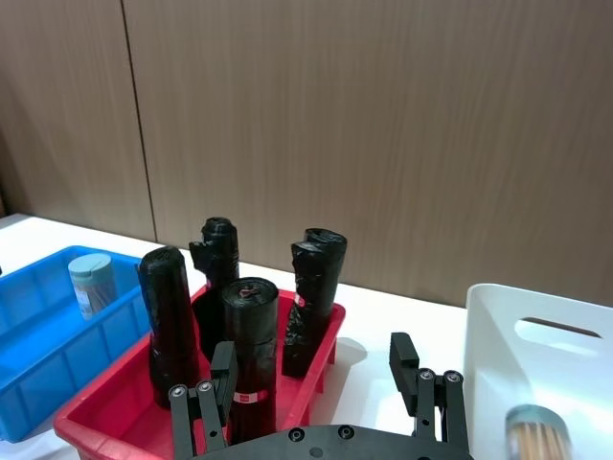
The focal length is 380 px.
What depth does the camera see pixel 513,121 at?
~45.0 centimetres
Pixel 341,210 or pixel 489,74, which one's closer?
Pixel 489,74
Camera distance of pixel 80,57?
~63.2 centimetres
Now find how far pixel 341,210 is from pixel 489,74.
~26.1 centimetres
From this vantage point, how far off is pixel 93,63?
~62.9 centimetres
